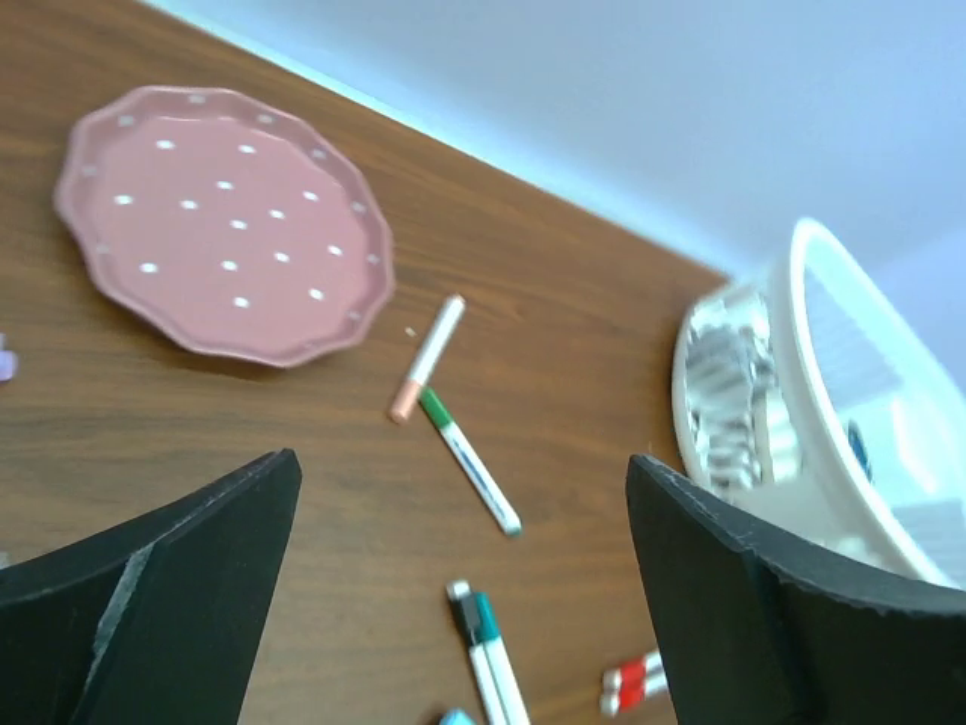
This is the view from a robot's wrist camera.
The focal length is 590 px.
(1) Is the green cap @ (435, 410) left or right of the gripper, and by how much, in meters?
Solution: Roughly 0.031 m left.
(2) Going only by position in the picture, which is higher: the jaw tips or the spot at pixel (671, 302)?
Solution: The spot at pixel (671, 302) is higher in the picture.
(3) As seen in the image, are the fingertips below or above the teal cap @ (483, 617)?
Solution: In the image, the fingertips are above the teal cap @ (483, 617).
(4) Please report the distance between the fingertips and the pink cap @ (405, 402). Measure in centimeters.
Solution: I'd put it at 26.0 cm.
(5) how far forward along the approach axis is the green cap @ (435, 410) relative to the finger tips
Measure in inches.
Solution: 6.9 in in the pointing direction.
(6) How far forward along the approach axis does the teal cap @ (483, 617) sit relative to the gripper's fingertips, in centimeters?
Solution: 5.1 cm along the approach axis.
